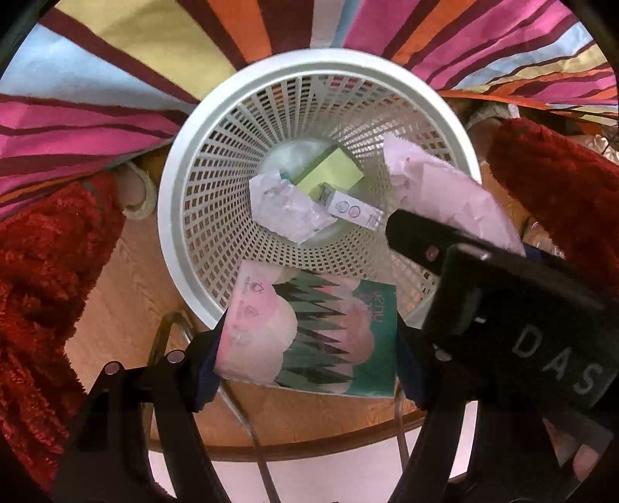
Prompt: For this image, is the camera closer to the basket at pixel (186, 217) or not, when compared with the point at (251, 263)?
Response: No.

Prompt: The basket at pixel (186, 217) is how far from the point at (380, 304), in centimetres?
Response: About 14.6 centimetres.

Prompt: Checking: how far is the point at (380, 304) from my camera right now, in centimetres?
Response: About 9.4 centimetres.

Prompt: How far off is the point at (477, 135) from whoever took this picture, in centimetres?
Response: About 29.5 centimetres.

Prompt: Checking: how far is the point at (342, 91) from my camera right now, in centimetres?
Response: About 15.3 centimetres.

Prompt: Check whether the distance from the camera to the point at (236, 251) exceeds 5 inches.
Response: Yes.

